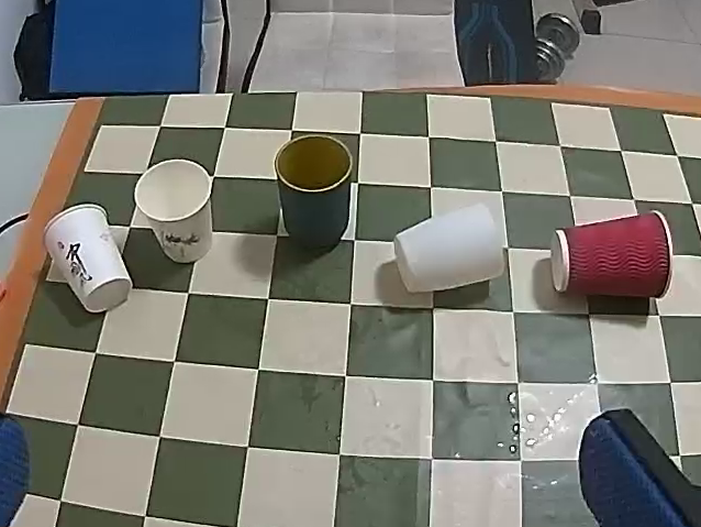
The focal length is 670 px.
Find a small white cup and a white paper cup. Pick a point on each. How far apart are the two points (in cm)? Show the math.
Small white cup: at (88, 257), depth ≈ 62.3 cm
White paper cup: at (176, 210), depth ≈ 62.1 cm
Gap across the image ≈ 9.9 cm
Depth gap = 62.3 − 62.1 = 0.2 cm
Total distance = √(gap across the image² + depth gap²) = √(9.9² + 0.2²) = 9.9 cm
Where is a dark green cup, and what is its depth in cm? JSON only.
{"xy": [315, 191], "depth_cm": 60.7}
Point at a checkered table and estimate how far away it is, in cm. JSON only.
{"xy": [407, 461], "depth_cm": 55.3}
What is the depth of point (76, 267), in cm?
62.3
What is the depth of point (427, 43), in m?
1.349
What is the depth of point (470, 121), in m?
0.792
